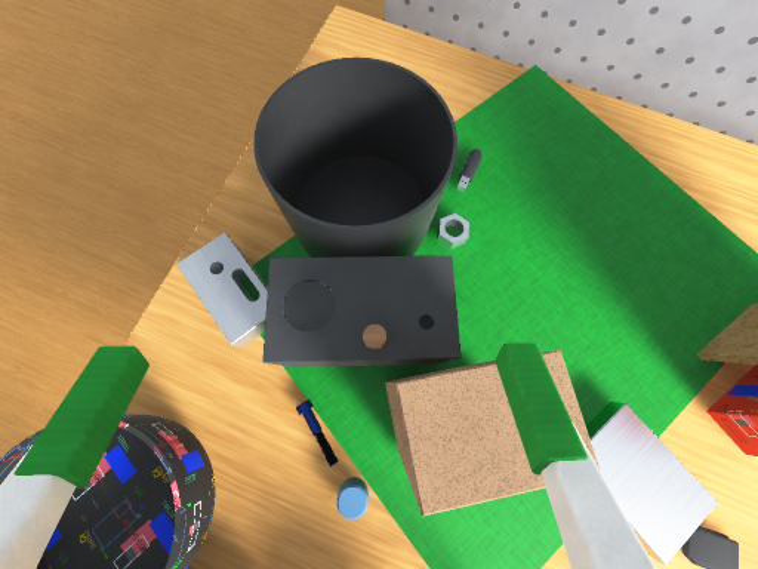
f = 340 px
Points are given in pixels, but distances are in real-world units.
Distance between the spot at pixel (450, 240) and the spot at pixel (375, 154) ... 11.3 cm
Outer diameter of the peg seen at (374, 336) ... 1.4 cm
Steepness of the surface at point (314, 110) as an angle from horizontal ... 89 degrees
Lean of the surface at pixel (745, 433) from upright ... 0 degrees
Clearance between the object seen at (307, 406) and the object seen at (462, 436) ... 4.5 cm
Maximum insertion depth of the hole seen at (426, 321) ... 0.8 cm
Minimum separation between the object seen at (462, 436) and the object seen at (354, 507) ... 3.4 cm
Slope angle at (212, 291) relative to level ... 0 degrees
